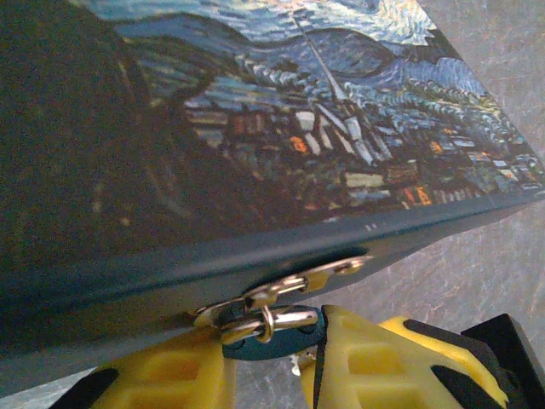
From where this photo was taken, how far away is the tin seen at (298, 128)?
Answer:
5.9 cm.
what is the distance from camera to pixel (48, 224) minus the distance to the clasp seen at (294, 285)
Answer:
-2.2 cm.
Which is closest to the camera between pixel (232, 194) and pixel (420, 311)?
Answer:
Pixel (232, 194).
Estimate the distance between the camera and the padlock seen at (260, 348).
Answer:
7.4 cm.
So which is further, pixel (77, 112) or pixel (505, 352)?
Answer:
Pixel (505, 352).
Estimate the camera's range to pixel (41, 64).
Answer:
4.5 cm.
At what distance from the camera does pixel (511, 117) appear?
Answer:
38.1 cm.
